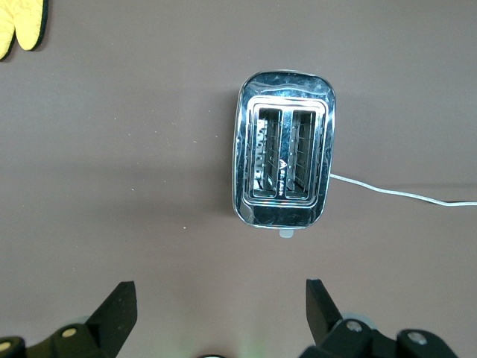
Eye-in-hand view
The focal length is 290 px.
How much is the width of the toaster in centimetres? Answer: About 15.4 centimeters.
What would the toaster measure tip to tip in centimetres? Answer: About 24.4 centimeters.
